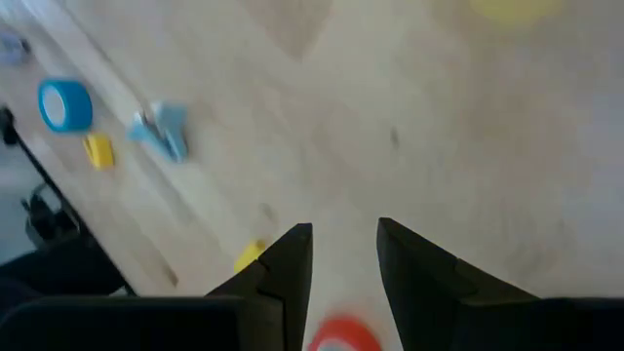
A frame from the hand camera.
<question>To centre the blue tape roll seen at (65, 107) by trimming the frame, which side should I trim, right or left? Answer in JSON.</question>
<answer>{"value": "right"}</answer>
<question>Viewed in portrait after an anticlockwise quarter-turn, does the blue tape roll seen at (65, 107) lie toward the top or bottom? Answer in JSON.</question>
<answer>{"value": "bottom"}</answer>
